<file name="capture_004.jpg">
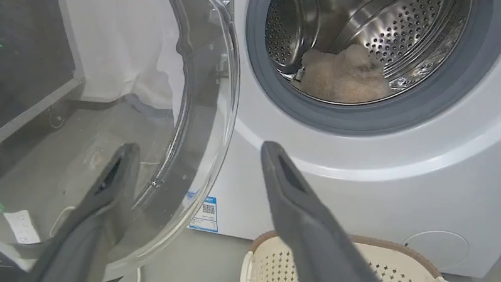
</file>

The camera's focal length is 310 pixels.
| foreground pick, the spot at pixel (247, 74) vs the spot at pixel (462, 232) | the spot at pixel (247, 74) |
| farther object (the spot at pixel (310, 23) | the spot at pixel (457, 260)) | the spot at pixel (310, 23) |
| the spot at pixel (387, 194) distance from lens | 56.2 centimeters |
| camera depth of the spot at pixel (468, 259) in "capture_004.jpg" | 61.7 centimeters |
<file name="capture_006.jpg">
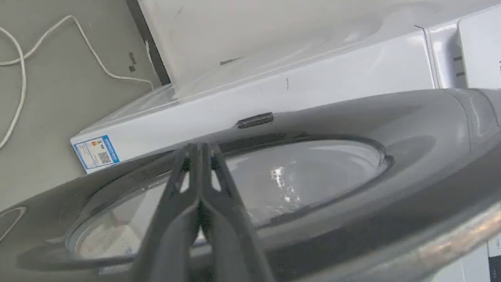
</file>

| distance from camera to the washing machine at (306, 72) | 57.2 centimeters |
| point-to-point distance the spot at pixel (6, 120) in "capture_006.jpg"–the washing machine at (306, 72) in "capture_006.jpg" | 60.6 centimeters |
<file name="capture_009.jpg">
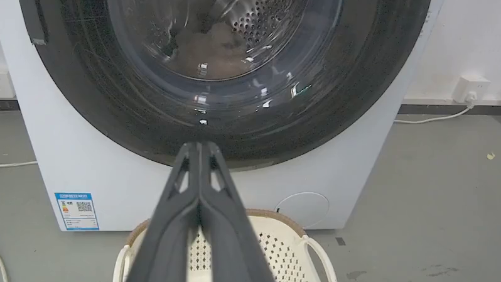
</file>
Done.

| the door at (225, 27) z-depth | 45.1 centimeters |
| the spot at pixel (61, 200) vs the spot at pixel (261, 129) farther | the spot at pixel (61, 200) |
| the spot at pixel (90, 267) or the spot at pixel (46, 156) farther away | the spot at pixel (90, 267) |
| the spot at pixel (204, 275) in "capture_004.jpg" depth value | 64.2 centimeters |
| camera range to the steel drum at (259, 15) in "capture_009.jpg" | 44.8 centimeters |
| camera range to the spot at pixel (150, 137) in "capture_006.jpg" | 66.1 centimeters |
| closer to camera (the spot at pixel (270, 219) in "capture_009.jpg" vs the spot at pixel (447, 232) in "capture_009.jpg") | the spot at pixel (270, 219) in "capture_009.jpg" |
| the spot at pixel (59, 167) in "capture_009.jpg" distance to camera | 49.7 centimeters |
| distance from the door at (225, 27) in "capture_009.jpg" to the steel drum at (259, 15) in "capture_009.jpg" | 5.3 centimeters |
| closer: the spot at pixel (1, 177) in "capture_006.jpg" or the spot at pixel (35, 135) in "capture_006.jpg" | the spot at pixel (1, 177) in "capture_006.jpg" |
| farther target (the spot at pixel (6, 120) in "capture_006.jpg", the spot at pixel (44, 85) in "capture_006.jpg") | the spot at pixel (44, 85) in "capture_006.jpg" |
